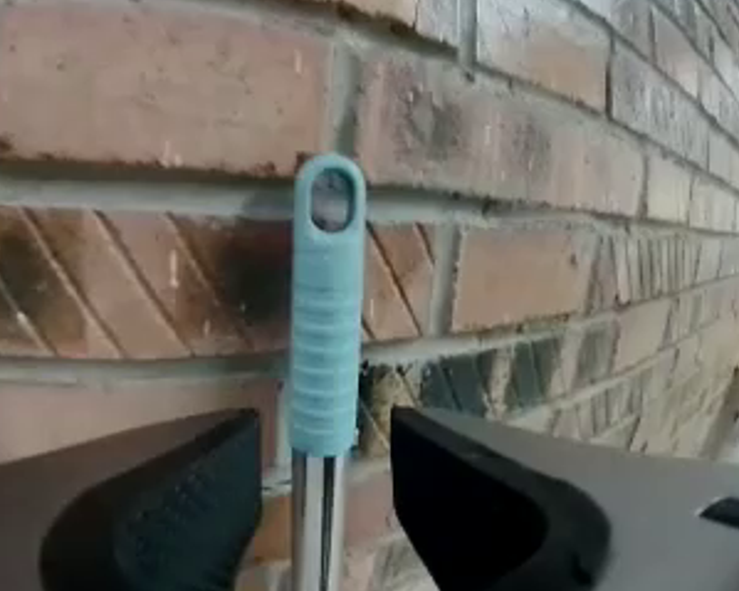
**Question:** Where along the depth axis is the point at 206,241, counting from the camera?
**Answer:** 112 millimetres.

**Question:** At which pixel can you see the brick wall, and how far away, in mm?
**Answer:** 35,82, 72 millimetres

